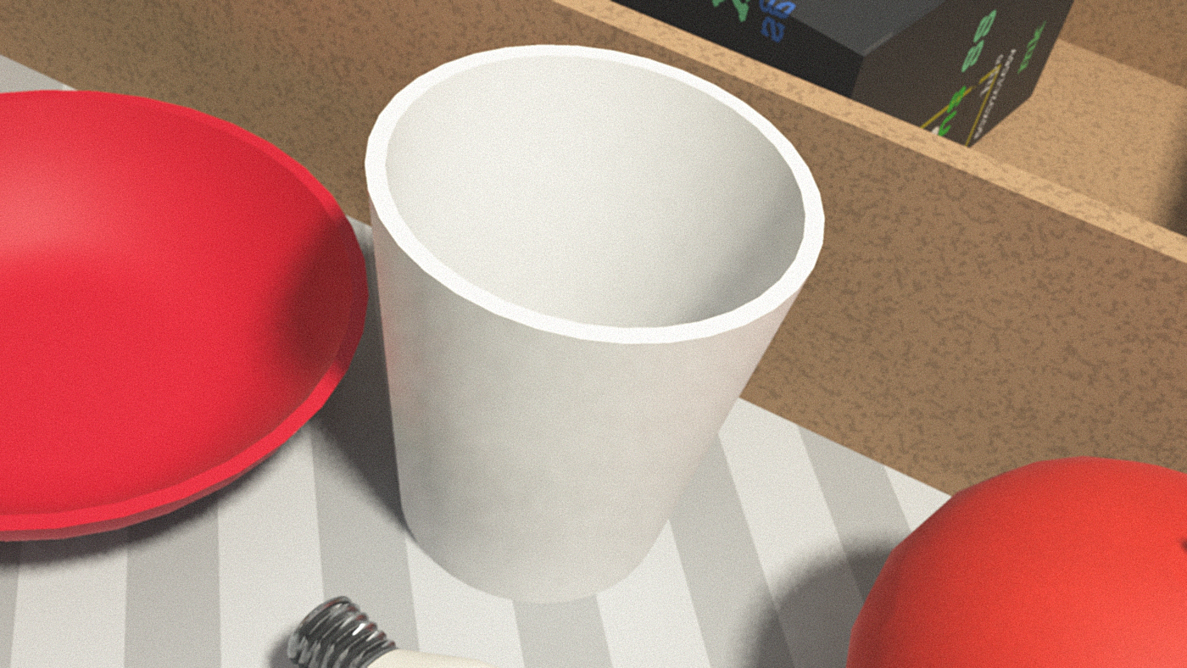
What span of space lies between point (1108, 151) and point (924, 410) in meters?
0.146

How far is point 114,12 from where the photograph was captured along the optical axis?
33.4cm

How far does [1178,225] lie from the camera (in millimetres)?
386

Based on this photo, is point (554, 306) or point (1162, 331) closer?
point (1162, 331)

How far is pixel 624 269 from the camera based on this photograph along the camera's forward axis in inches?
11.14

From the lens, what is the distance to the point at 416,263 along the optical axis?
215 millimetres

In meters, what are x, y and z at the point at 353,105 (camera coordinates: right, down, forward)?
(-0.052, -0.049, 0.318)

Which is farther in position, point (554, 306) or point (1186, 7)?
point (1186, 7)

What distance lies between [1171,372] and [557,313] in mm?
115

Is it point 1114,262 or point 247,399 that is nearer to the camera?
point 1114,262

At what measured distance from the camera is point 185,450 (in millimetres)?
279

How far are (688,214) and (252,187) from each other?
9.6cm

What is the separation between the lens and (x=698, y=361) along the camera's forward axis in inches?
8.61

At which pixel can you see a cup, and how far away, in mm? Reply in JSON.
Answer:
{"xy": [585, 236], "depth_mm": 281}

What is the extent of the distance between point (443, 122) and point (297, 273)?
6.2 cm

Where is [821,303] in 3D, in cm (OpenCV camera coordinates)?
(4.5, -0.6, 29.4)

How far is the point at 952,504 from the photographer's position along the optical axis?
23.2cm

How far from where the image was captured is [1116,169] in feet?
1.312
